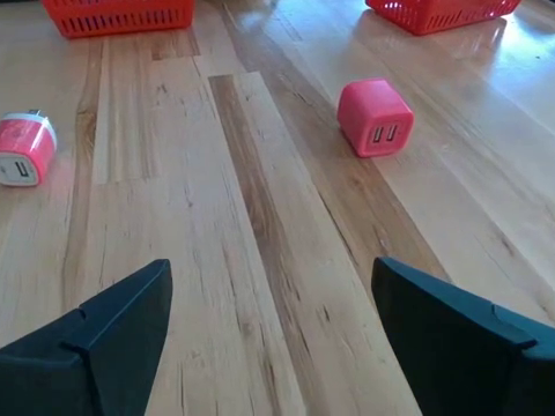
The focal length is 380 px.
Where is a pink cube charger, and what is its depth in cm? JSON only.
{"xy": [374, 113], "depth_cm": 22.0}
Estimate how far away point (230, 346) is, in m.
0.16
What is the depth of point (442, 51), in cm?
34.2
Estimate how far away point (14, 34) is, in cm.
37.3
